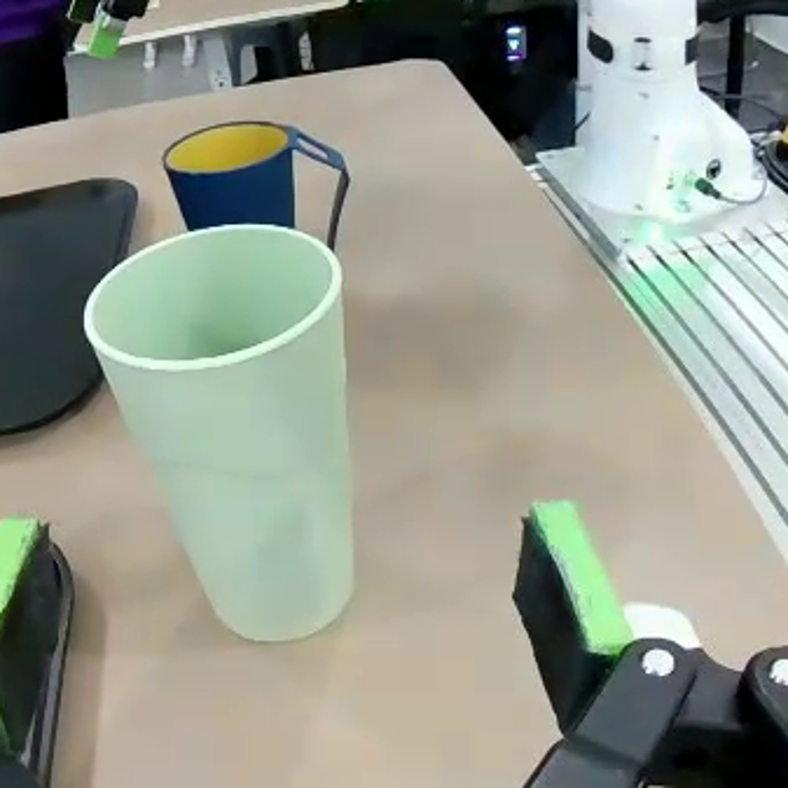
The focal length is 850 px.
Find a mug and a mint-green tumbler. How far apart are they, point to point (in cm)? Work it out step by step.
Mug: at (237, 178), depth: about 47.3 cm
Mint-green tumbler: at (218, 328), depth: about 33.4 cm
Gap across the image: about 7.9 cm
Depth gap = 47.3 - 33.4 = 13.9 cm
Straight-line distance = sqrt(gap across the image^2 + depth gap^2) = sqrt(7.9^2 + 13.9^2) = 16.0 cm
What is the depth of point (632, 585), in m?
0.332
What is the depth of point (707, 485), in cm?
37.1
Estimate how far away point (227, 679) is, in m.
0.325
